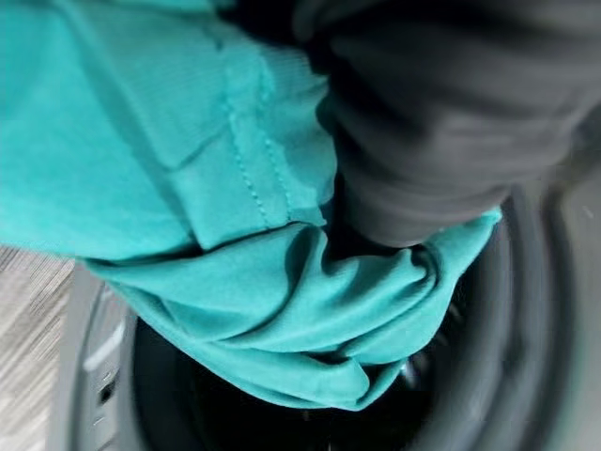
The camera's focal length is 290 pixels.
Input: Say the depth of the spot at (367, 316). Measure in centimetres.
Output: 8.5 cm
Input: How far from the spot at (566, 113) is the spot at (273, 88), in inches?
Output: 2.3 in
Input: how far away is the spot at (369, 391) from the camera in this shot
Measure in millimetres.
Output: 113 mm
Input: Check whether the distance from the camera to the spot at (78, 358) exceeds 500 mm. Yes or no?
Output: no
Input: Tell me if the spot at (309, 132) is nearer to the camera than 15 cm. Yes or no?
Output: yes
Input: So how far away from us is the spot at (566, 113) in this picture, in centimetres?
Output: 5.5 cm
